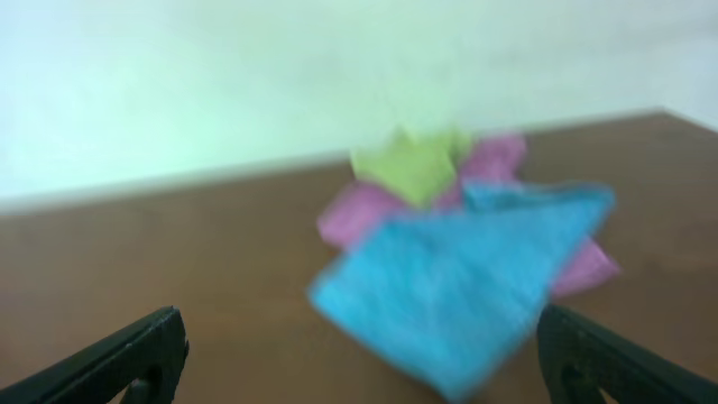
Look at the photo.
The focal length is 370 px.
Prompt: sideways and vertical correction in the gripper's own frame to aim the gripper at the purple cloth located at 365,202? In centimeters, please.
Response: 1.0cm right; 13.1cm down

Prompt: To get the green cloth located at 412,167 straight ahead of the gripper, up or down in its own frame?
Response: down

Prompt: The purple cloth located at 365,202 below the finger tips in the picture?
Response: no

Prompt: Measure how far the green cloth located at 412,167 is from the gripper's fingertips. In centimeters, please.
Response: 39.4cm

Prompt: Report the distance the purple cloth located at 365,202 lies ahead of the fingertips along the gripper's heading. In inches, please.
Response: 14.3in

